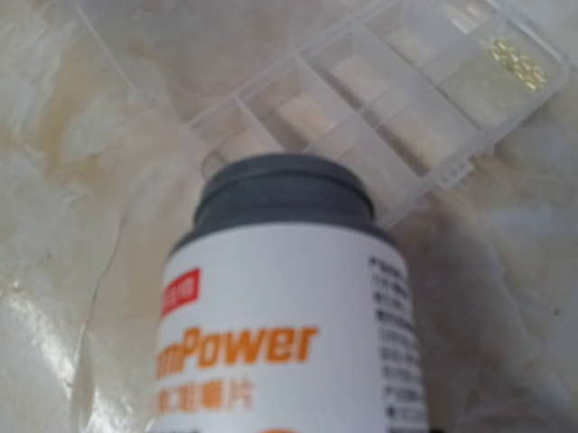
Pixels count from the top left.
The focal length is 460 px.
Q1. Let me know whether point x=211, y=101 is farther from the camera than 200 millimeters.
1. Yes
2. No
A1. 2.

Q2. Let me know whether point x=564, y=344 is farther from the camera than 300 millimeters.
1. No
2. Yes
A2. 1.

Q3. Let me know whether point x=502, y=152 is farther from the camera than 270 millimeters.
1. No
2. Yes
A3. 1.

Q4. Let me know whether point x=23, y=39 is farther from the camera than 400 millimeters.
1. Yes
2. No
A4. 2.

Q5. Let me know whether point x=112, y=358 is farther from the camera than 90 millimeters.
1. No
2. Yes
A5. 2.

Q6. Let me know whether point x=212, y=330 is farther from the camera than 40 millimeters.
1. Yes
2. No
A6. 1.

